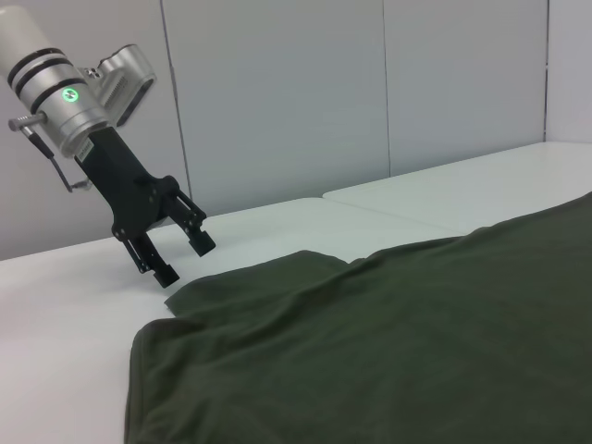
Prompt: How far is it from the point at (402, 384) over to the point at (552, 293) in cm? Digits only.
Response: 18.3

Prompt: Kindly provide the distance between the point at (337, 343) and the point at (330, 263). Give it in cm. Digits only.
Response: 18.4

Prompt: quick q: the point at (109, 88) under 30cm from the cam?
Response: Nope.

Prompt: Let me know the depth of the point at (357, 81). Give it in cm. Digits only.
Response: 99.5

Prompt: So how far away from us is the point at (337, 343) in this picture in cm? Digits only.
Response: 40.9

